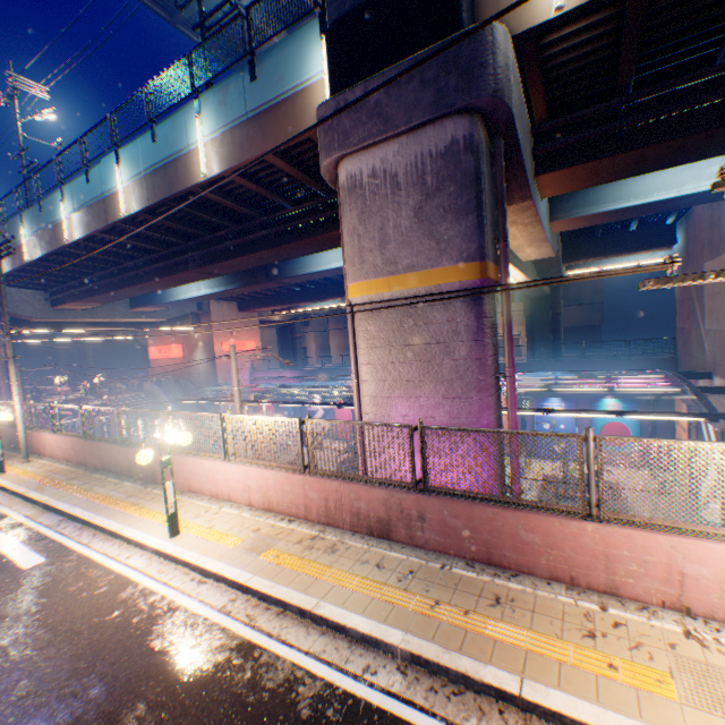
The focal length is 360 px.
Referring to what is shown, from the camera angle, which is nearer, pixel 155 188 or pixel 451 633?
pixel 451 633

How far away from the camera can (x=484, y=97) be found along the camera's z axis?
659cm

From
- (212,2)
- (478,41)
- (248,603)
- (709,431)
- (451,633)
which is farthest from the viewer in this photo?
(212,2)

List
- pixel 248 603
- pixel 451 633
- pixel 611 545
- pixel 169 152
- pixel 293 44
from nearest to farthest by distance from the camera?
pixel 451 633 < pixel 611 545 < pixel 248 603 < pixel 293 44 < pixel 169 152

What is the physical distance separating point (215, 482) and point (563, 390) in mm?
14636

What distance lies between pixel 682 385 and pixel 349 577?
15.4m

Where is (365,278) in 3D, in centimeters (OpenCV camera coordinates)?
(6, -192, 825)

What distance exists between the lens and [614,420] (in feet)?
78.7

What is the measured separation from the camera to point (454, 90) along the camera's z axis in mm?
6797

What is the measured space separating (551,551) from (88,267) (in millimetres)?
26710

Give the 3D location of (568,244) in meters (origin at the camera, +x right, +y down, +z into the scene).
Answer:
(13.54, -7.80, 23.88)

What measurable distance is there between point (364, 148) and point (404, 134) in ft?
3.18

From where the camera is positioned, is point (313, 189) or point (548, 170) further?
point (313, 189)

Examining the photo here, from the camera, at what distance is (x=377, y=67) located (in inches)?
299

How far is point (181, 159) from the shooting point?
40.3ft

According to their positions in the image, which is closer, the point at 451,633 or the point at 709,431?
the point at 451,633

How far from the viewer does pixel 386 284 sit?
7988mm

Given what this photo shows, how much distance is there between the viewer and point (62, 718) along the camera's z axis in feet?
13.5

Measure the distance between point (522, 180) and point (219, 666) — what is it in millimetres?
10750

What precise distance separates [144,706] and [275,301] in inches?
1397

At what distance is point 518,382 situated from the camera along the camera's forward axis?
26031 millimetres

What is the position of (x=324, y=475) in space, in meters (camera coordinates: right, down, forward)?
(-0.77, 2.28, 7.32)

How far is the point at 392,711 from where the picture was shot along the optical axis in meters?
3.89
